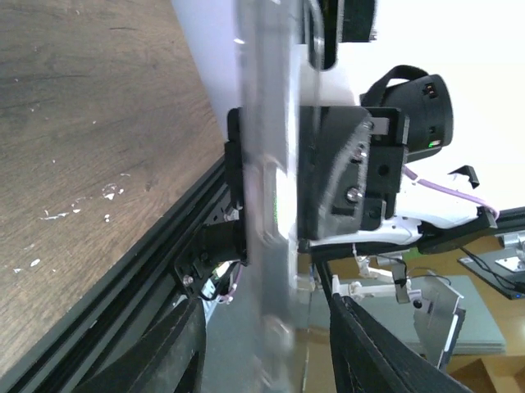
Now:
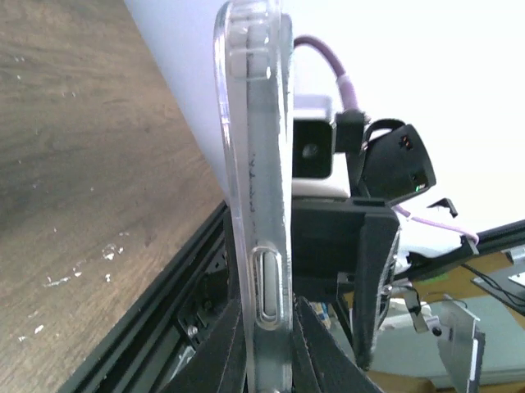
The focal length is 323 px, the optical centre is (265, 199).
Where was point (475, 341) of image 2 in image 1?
[455, 316]
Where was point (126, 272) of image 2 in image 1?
[126, 214]
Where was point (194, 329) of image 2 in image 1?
[190, 279]
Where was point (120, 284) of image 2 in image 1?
[119, 226]
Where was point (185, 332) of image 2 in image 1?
[181, 280]
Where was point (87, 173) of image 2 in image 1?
[89, 103]
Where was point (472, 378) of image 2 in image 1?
[446, 349]
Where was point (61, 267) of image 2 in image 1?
[59, 201]
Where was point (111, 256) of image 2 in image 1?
[111, 196]
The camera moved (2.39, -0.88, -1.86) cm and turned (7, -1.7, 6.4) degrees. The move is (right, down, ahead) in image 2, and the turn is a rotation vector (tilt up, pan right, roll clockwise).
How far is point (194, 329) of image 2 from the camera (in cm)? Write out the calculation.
In image 1: (190, 279)
Lens distortion: small
Corrected for the turn = (190, 279) rotated by (-7, 1.7, -6.4) degrees = (209, 329)
Parallax in x = 209 - 194 = 15 px
Pixels from centre = 209 - 265 = -56 px
Depth = (focal length * move right - pixels from centre * move ahead) / parallax = (323 * 2.39 - (-56) * (-1.86)) / 15 = (771.97 - 104.16) / 15 = 667.81 / 15 = 44.5 cm
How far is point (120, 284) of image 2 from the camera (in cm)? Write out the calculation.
In image 1: (119, 226)
Lens distortion: small
Corrected for the turn = (119, 226) rotated by (-7, 1.7, -6.4) degrees = (134, 282)
Parallax in x = 134 - 120 = 14 px
Pixels from centre = 134 - 265 = -131 px
Depth = (focal length * move right - pixels from centre * move ahead) / parallax = (323 * 2.39 - (-131) * (-1.86)) / 14 = (771.97 - 243.66) / 14 = 528.31 / 14 = 37.7 cm
